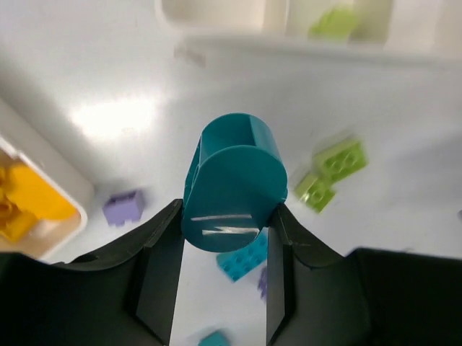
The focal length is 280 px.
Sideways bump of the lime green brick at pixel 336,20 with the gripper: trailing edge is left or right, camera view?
left
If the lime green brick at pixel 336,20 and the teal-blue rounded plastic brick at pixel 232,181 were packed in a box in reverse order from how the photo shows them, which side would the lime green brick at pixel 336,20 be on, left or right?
left
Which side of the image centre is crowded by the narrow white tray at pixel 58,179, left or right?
left
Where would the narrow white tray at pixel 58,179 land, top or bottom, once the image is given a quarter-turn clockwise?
top
